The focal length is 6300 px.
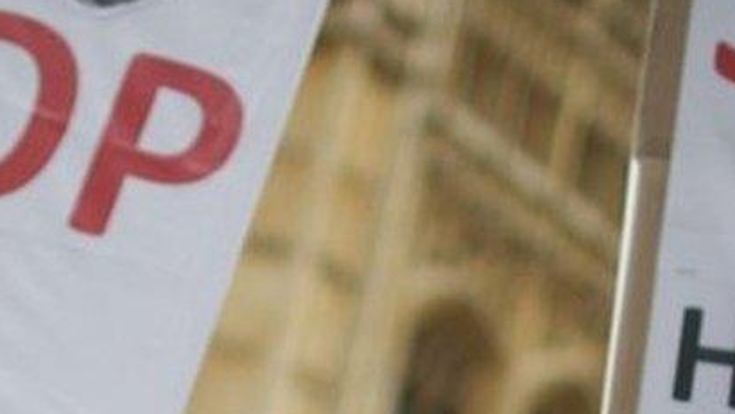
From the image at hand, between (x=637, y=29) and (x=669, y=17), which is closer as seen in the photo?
(x=669, y=17)

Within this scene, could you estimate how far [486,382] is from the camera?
71.5 m

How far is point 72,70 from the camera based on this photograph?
28.3 ft

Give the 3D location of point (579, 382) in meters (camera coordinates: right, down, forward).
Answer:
(2.51, 2.07, 74.35)

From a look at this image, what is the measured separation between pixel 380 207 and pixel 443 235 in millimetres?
3908

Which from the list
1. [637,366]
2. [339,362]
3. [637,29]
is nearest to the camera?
[637,366]

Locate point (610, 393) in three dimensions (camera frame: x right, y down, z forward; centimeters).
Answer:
(30, 23, 779)

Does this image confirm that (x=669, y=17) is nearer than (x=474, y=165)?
Yes

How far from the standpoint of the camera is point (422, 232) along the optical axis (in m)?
69.7

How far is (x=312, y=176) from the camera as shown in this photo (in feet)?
209

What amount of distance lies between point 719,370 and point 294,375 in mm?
54457

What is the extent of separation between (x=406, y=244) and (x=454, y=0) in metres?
2.73

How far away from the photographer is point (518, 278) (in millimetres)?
72621

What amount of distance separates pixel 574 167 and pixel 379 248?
8.40 meters

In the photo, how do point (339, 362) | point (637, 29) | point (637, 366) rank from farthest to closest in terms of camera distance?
point (637, 29)
point (339, 362)
point (637, 366)

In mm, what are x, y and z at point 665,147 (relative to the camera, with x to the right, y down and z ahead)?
(386, -77, 8150)

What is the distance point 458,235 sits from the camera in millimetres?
70765

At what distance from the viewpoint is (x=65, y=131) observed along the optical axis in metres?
8.59

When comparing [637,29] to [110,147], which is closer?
[110,147]

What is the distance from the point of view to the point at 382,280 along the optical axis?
66.5 m

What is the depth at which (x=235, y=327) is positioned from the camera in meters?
61.3

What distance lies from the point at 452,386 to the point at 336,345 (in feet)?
25.4

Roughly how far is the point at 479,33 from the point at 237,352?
11147mm
